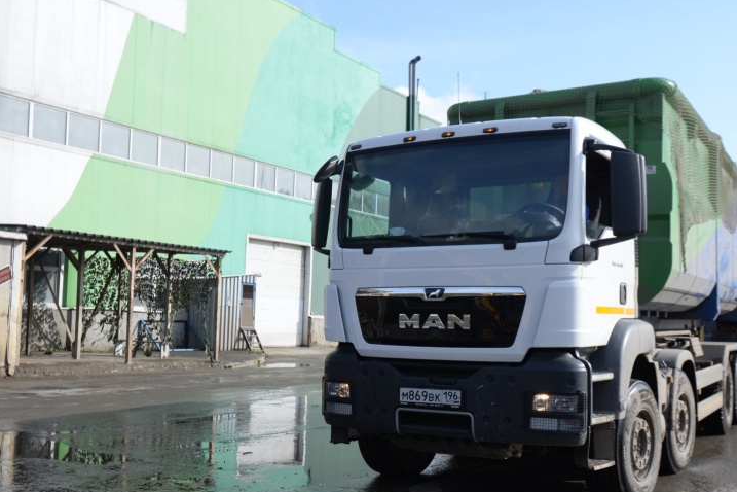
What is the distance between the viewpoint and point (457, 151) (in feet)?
21.8

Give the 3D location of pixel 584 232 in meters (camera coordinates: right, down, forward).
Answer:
(1.55, -0.10, 5.99)

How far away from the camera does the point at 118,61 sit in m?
25.3

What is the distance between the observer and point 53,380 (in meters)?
17.0

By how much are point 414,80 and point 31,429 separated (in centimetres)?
1781

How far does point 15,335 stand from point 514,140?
14.3 metres

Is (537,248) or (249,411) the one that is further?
(249,411)

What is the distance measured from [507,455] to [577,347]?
0.96 meters

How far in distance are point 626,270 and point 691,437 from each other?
2.71 m

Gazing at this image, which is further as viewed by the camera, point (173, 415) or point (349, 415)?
point (173, 415)

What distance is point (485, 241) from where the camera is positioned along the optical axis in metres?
6.12

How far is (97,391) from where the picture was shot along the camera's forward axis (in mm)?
14830

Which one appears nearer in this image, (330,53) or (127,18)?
(127,18)

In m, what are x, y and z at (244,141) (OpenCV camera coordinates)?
(-4.36, -3.65, 29.68)

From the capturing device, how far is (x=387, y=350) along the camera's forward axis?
6.45m

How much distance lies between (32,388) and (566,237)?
1203 centimetres

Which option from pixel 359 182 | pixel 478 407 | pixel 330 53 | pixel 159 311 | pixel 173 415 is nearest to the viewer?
pixel 478 407

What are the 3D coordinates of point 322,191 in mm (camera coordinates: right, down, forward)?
(-395, -459, 7196)

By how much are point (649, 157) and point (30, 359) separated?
628 inches

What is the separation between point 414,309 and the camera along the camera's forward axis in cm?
631

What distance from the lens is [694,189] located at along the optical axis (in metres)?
9.09

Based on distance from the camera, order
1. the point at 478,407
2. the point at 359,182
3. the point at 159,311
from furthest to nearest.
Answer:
the point at 159,311 > the point at 359,182 > the point at 478,407

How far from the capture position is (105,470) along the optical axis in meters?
7.72
